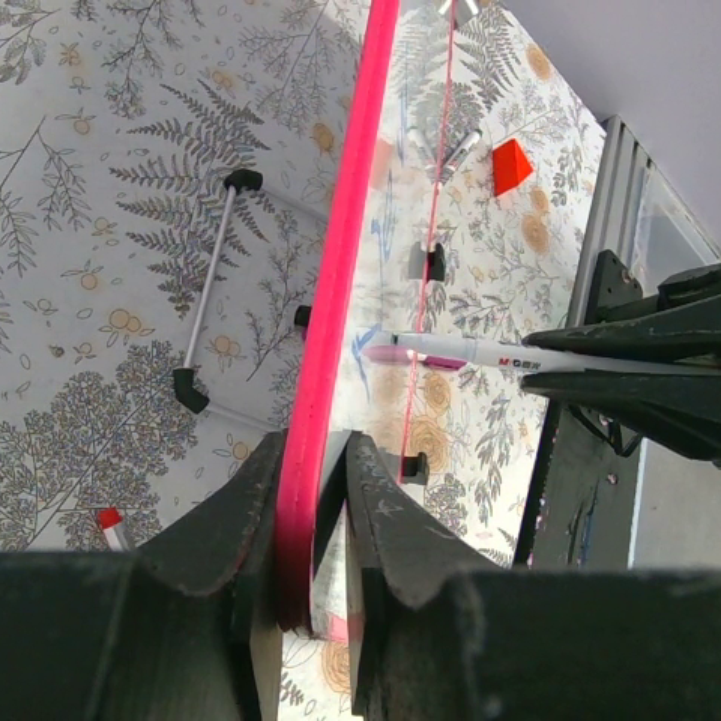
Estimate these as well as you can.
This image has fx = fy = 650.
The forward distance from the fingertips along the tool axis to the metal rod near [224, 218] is 23.5 cm.
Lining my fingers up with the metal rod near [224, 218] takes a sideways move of 5.7 cm left.
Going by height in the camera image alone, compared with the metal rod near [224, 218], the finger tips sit lower.
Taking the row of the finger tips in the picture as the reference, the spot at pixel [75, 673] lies below it.
